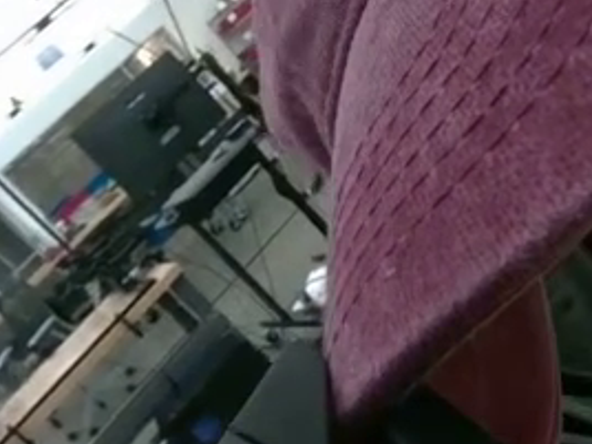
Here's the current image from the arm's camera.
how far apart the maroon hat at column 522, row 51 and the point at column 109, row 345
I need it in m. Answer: 3.05
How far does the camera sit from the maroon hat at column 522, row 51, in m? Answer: 0.08
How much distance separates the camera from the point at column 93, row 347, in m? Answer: 2.95
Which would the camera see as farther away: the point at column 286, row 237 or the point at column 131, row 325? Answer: point at column 286, row 237
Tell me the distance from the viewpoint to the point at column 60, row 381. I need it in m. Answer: 2.89
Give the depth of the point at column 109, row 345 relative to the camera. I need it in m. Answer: 2.97
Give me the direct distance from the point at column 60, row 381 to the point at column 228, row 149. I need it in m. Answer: 1.30
